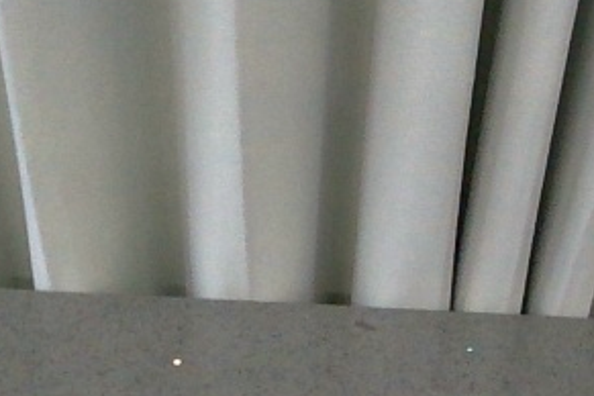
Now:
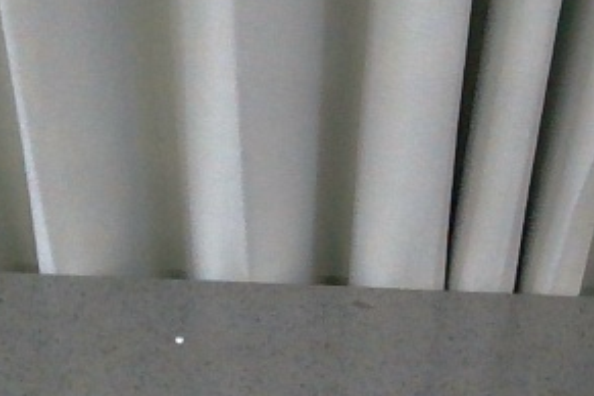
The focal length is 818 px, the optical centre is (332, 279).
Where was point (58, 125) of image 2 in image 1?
[53, 138]
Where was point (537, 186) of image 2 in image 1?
[547, 204]
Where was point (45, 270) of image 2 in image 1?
[41, 286]
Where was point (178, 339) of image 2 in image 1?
[176, 361]
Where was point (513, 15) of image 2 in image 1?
[525, 29]
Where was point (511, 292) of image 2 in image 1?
[518, 314]
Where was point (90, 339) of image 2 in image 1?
[85, 360]
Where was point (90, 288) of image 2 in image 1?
[86, 305]
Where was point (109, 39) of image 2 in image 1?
[106, 50]
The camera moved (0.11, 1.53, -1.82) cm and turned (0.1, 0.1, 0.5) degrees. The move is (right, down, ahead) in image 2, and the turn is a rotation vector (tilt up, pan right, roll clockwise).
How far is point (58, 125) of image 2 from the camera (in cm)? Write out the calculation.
Match in image 1: (53, 138)
Lens distortion: small
Corrected for the turn = (53, 138) rotated by (-0.1, -0.1, -0.5) degrees = (50, 142)
Parallax in y = 142 - 125 = 17 px
Pixels from centre = 142 - 279 = -137 px
Depth = (focal length · move down - pixels from centre · move ahead) / parallax = (818 · 1.53 - (-137) · (-1.82)) / 17 = (1251.54 - 249.34) / 17 = 1002.2 / 17 = 59.0 cm
